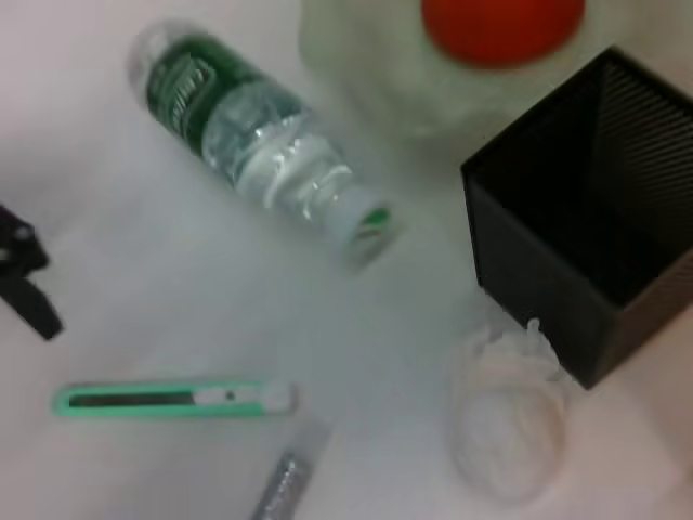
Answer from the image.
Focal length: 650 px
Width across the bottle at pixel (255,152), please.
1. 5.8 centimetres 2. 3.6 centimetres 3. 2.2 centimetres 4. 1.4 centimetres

1. 5.8 centimetres

